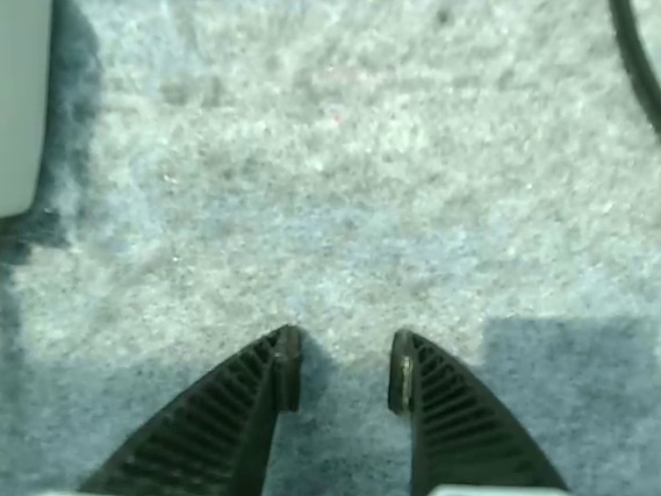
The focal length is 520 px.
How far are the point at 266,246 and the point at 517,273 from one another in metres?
0.06

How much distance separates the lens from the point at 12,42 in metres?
0.10

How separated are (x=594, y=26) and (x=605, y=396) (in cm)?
8.0

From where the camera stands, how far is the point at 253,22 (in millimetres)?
105

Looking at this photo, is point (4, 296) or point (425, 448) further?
point (4, 296)

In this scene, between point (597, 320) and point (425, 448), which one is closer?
point (425, 448)

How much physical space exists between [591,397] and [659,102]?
0.07m

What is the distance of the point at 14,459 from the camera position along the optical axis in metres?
0.13

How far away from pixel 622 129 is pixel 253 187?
0.08 m

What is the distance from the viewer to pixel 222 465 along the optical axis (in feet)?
0.27

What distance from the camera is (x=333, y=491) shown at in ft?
0.42

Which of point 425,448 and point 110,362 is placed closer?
point 425,448

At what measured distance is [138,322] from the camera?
0.392 feet

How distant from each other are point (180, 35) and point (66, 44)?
0.02 meters

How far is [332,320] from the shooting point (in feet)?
0.38

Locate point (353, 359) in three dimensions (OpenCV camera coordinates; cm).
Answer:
(0.5, 2.5, 11.9)

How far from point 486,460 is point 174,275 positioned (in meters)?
0.07

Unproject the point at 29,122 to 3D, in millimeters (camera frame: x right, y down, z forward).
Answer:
(-59, -25, 104)

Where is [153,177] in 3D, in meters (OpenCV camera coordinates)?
(-0.037, -0.015, 0.112)

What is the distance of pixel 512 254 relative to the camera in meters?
0.11

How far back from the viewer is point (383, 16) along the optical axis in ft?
0.34
